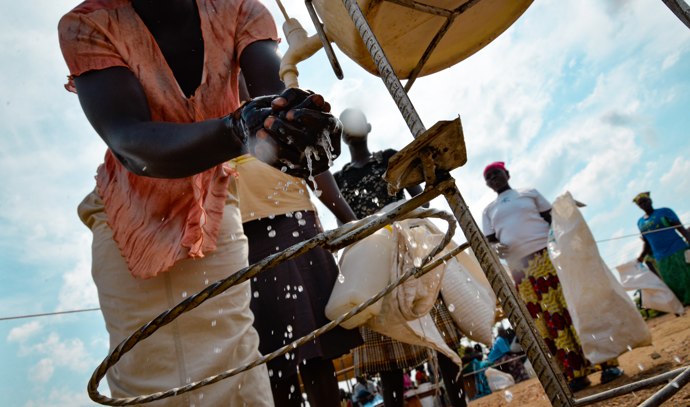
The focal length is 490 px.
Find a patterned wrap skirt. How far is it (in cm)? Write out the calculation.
Pixel: (553, 314)
Endpoints: (526, 258), (581, 375)
Apparent size = √((581 - 526)² + (375 - 258)²) = 129 px
Physical size ≈ 77.4 cm
Distance from the camera = focal length × physical size / apparent size = 490 × 77.4 / 129 = 294.0 cm
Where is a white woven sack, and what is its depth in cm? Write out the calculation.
Pixel: (592, 287)
Endpoints: (555, 202), (619, 354)
Apparent size = √((619 - 555)² + (354 - 202)²) = 165 px
Physical size ≈ 86.5 cm
Distance from the camera = focal length × physical size / apparent size = 490 × 86.5 / 165 = 256.9 cm
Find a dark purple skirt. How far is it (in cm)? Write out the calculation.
Pixel: (296, 299)
Endpoints: (278, 215), (307, 359)
Apparent size = √((307 - 278)² + (359 - 215)²) = 147 px
Physical size ≈ 60.5 cm
Distance from the camera = focal length × physical size / apparent size = 490 × 60.5 / 147 = 201.7 cm
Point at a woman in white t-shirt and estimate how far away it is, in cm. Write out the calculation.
Pixel: (536, 272)
Endpoints: (490, 164), (586, 385)
Apparent size = √((586 - 490)² + (385 - 164)²) = 241 px
Physical size ≈ 149.8 cm
Distance from the camera = focal length × physical size / apparent size = 490 × 149.8 / 241 = 304.6 cm
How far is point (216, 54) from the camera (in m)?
1.480
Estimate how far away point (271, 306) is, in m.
2.011
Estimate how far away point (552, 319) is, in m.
2.918
